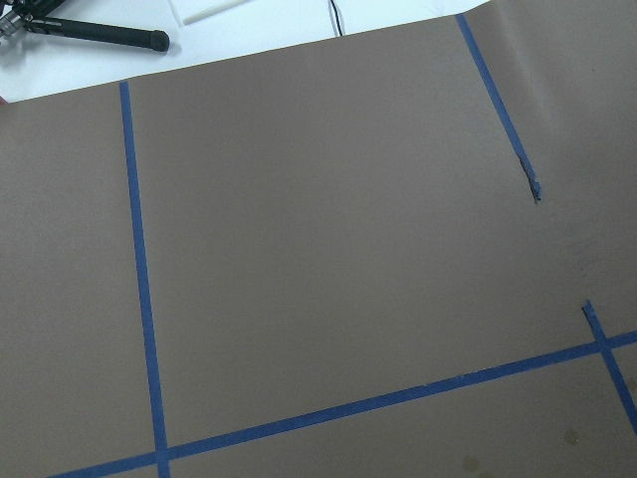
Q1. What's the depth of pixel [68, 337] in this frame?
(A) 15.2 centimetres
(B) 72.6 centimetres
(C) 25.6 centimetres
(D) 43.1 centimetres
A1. (D)

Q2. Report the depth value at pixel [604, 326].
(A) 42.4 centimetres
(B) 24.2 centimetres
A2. (A)

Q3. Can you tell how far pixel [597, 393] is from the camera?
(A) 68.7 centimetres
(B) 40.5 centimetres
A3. (B)

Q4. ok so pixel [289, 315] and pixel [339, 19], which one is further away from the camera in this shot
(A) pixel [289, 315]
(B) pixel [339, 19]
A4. (B)

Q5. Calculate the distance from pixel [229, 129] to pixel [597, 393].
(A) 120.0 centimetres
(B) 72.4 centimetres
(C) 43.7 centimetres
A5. (C)

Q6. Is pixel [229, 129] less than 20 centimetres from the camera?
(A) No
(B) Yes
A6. (A)

